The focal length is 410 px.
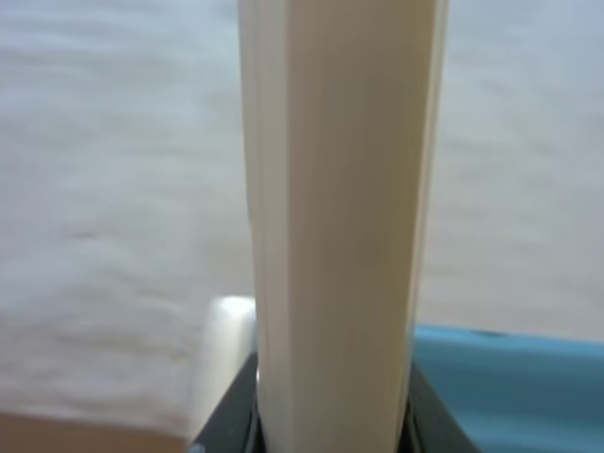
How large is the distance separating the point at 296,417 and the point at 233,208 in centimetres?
46.6

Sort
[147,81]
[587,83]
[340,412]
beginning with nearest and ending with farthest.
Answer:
[340,412] < [587,83] < [147,81]

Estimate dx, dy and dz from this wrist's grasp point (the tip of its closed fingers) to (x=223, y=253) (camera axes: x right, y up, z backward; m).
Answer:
(-0.103, -0.003, -0.421)

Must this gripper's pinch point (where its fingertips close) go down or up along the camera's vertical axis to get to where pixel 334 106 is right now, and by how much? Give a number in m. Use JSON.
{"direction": "up", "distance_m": 0.045}

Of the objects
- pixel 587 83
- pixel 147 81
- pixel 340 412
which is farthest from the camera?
pixel 147 81

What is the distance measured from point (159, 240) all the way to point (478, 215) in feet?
1.29

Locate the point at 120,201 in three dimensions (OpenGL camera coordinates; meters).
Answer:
(-0.230, 0.031, -0.538)

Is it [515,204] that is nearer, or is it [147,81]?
[515,204]

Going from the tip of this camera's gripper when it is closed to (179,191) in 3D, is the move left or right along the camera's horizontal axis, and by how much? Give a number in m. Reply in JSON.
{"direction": "left", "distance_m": 0.159}

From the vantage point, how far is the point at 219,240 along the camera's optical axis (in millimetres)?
521

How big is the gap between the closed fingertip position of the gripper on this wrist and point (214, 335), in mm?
455

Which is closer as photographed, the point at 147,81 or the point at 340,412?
the point at 340,412

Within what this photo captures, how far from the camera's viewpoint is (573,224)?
460 mm

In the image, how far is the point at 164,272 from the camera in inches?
20.92

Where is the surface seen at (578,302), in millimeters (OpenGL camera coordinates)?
(325, -90, -463)

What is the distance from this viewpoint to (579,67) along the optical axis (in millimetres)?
457

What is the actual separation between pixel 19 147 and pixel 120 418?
14.84 inches

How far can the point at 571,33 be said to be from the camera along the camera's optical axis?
45.8 centimetres

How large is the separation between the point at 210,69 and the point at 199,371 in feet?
1.25

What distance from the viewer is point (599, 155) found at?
17.86 inches

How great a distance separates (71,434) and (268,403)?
1.982 ft

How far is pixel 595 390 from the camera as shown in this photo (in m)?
0.18

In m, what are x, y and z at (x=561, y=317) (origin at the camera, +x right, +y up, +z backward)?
(0.307, -0.108, -0.466)

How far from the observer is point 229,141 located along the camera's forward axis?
51.7 cm

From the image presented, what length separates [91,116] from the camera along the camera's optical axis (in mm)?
542

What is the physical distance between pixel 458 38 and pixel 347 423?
1.702ft

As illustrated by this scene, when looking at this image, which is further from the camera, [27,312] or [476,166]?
[27,312]
